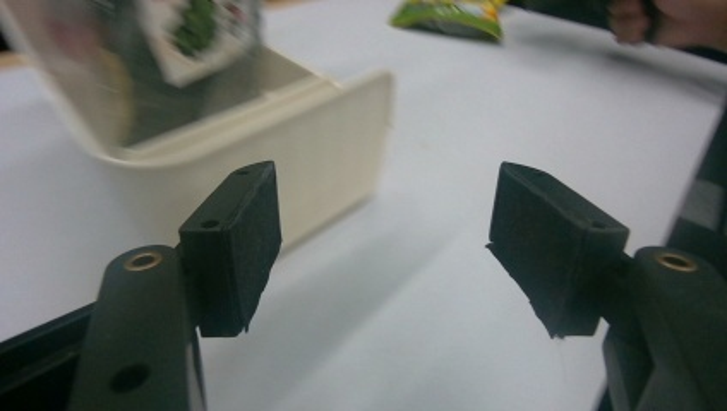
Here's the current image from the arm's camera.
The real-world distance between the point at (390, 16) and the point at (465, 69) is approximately 192 millimetres.
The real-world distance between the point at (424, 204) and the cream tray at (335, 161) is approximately 79 millimetres.
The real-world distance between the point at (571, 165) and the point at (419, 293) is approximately 181 millimetres.
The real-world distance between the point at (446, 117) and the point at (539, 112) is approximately 94 millimetres.
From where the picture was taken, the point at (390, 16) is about 535 millimetres away.
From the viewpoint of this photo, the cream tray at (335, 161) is 190 millimetres away.
